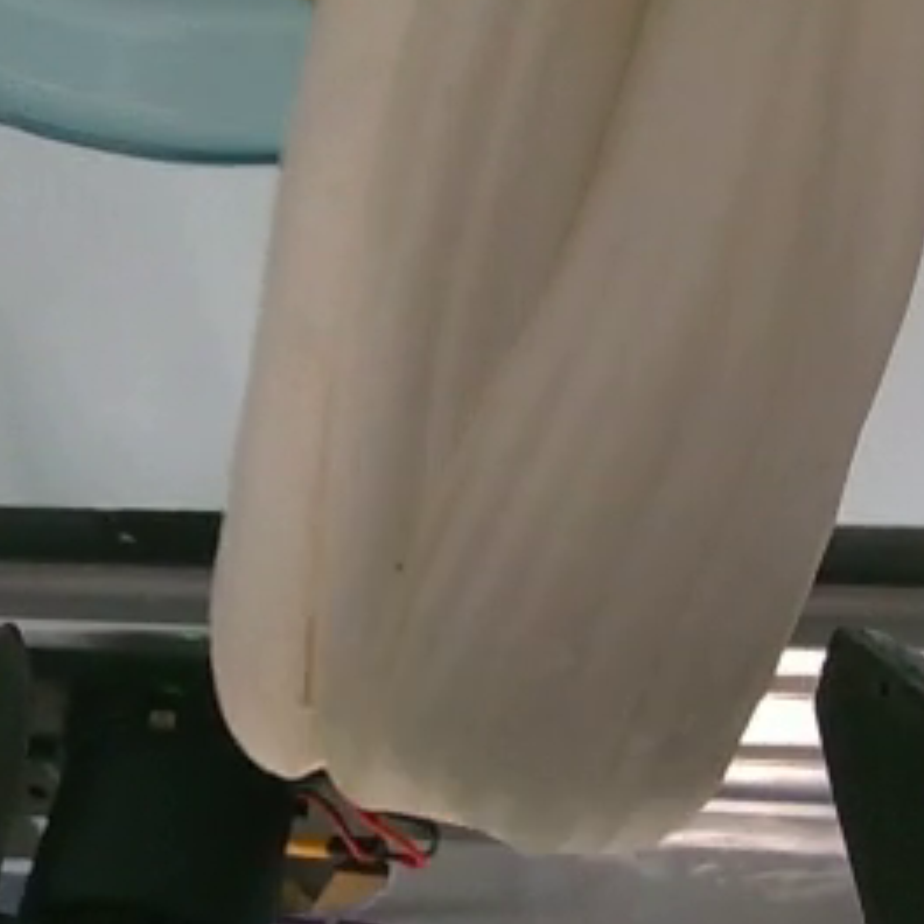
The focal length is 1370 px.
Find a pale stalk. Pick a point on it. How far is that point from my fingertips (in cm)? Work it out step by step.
Where the fingertips would meet: at (421, 641), depth ≈ 14.9 cm
Pale stalk: at (593, 337), depth ≈ 10.9 cm
Forward = object depth − fingertip depth = 10.9 − 14.9 = -4.0 cm
Right of the fingertips ≈ 1.4 cm
Down from the fingertips ≈ -2.9 cm
Total distance = √(forward² + right² + down²) = √((-4.0)² + 1.4² + (-2.9)²) = 5.1 cm
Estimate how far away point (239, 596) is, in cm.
12.8
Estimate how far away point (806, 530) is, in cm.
11.5
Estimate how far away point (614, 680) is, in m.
0.117
